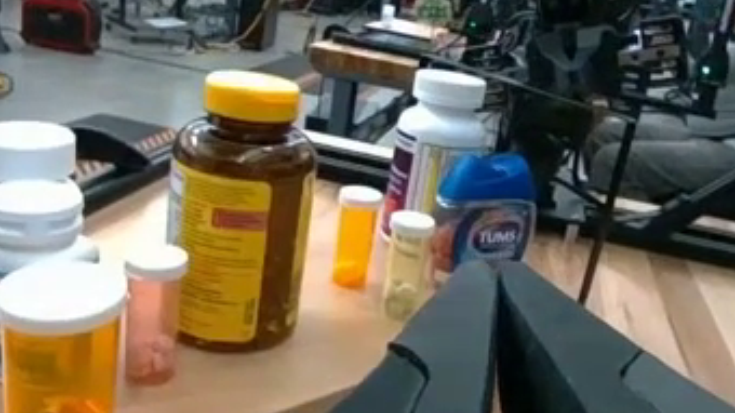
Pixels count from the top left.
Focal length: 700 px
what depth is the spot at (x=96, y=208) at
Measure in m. approximately 0.623 m
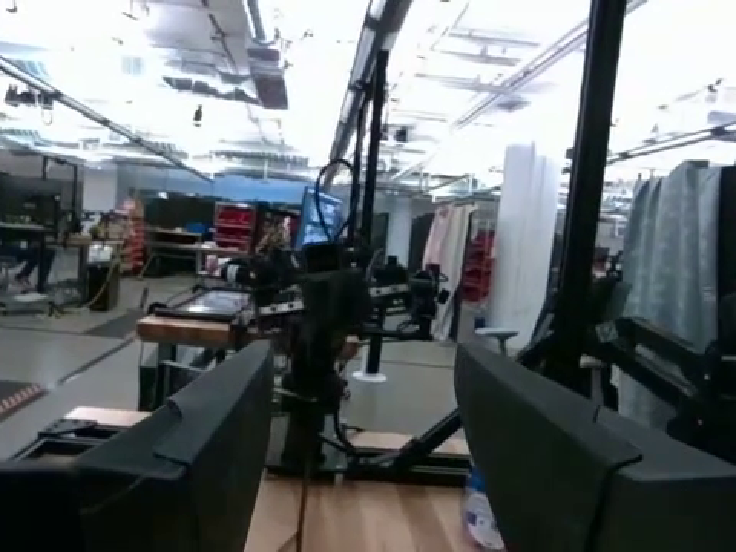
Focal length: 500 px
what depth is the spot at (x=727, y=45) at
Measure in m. approximately 3.479 m
